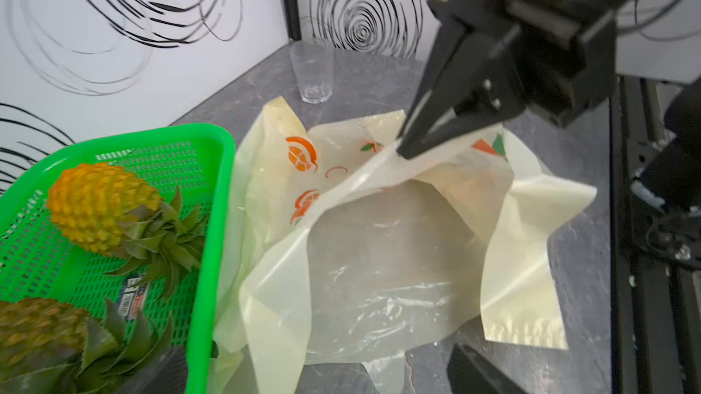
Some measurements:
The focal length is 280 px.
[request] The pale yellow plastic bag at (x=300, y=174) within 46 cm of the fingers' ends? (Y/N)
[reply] Y
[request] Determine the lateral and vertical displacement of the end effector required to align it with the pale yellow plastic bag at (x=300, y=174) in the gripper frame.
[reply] 2.3 cm to the left and 7.0 cm down
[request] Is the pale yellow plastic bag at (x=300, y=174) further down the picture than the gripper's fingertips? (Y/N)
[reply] N
